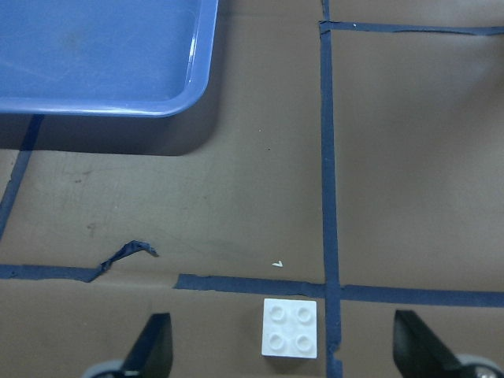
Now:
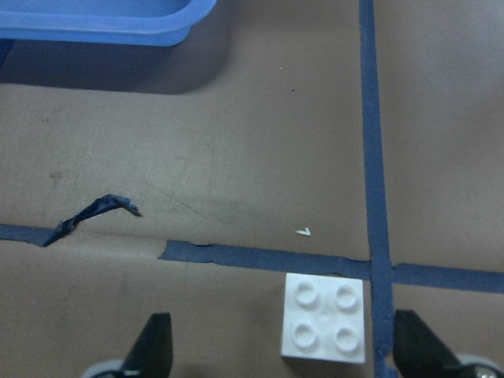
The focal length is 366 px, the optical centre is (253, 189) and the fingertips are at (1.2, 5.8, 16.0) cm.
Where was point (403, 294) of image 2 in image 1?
[348, 308]
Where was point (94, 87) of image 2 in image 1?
[114, 151]
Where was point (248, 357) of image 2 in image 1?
[239, 356]
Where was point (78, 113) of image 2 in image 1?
[103, 174]
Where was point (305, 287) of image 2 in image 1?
[277, 309]
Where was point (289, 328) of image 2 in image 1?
[266, 337]
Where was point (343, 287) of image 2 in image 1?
[303, 308]
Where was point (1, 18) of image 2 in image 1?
[40, 106]
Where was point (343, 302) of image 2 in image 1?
[302, 318]
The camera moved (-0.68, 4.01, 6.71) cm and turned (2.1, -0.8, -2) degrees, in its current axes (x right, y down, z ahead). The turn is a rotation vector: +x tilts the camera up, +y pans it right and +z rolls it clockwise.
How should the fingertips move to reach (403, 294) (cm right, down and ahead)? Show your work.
In image 1: (348, 308)
Lens distortion: small
Corrected for the turn = (348, 308) rotated by (-2.1, 0.8, 2) degrees = (350, 327)
Parallax in x = 350 − 403 = -53 px
Pixels from centre = 350 − 253 = 97 px
Depth = (focal length × move right − pixels from centre × move ahead) / parallax = (366 × (-0.68) − 97 × 6.71) / (-53) = (-248.88 − 650.87) / (-53) = -899.75 / (-53) = 17.0 cm
Right of the camera = (x − centre x) × depth / focal length = (403 − 253) × 17.0 / 366 = 7.0 cm
Down from the camera = (y − centre y) × depth / focal length = (294 − 189) × 17.0 / 366 = 4.9 cm
From the fingertips = (right, down, depth) − fingertips = (7.0, 4.9, 17.0) − (1.2, 5.8, 16.0) = (5.8, -0.9, 1.0) cm
Between the fingers? no
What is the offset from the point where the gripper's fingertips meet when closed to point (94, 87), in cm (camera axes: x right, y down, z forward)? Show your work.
In image 1: (114, 151)
Lens distortion: small
Corrected for the turn = (114, 151) rotated by (-2.1, 0.8, 2) degrees = (121, 160)
Parallax in y = 160 − 87 = 73 px
Pixels from centre = 160 − 189 = -29 px
Depth = (focal length × move down − pixels from centre × move ahead) / parallax = (366 × 4.01 − (-29) × 6.71) / 73 = (1467.66 − (-194.59)) / 73 = 1662.25 / 73 = 22.8 cm
Right of the camera = (x − centre x) × depth / focal length = (94 − 253) × 22.8 / 366 = -9.9 cm
Down from the camera = (y − centre y) × depth / focal length = (87 − 189) × 22.8 / 366 = -6.4 cm
From the fingertips = (right, down, depth) − fingertips = (-9.9, -6.4, 22.8) − (1.2, 5.8, 16.0) = (-11.1, -12.2, 6.8) cm
Between the fingers? no
